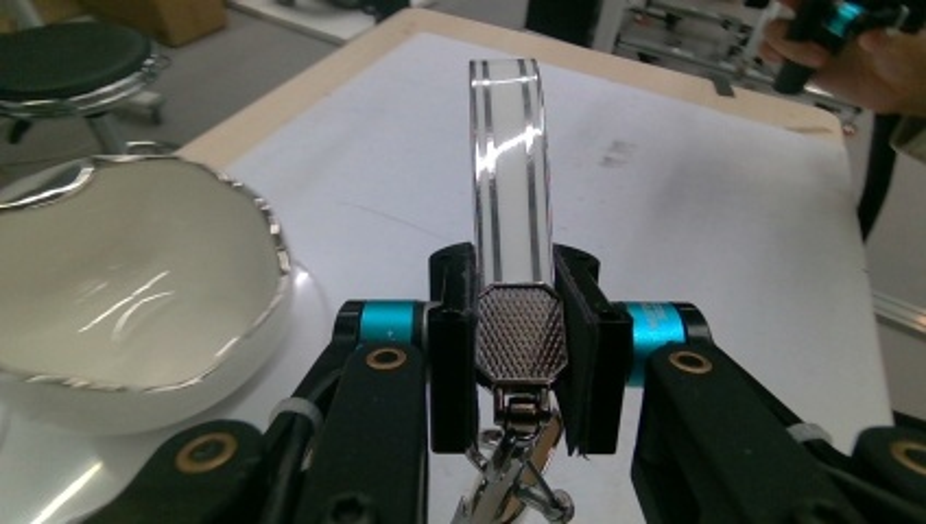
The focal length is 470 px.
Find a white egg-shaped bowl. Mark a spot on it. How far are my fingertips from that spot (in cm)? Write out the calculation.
Where the fingertips would meet: pixel (506, 288), depth ≈ 11.2 cm
White egg-shaped bowl: pixel (132, 284), depth ≈ 25.2 cm
Ahead = object depth - fingertip depth = 25.2 - 11.2 = 14.0 cm
Right of the fingertips ≈ -18.7 cm
Down from the fingertips ≈ 0.6 cm
Total distance = √(ahead² + right² + down²) = √(14.0² + (-18.7)² + 0.6²) = 23.4 cm
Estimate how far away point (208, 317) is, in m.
0.263
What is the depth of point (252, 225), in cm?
24.6
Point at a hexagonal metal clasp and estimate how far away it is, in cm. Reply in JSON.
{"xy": [520, 332], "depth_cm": 8.8}
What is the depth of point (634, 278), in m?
0.349
